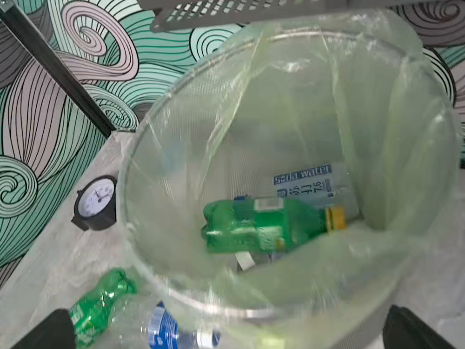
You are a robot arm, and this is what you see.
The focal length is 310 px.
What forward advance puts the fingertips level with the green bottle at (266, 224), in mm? 210 millimetres along the approach axis.
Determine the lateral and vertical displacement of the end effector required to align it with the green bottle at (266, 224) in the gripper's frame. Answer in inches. It's 1.8 inches right and 5.5 inches down in the gripper's frame.
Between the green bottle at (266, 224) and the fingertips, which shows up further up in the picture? In the picture, the green bottle at (266, 224) appears further up.
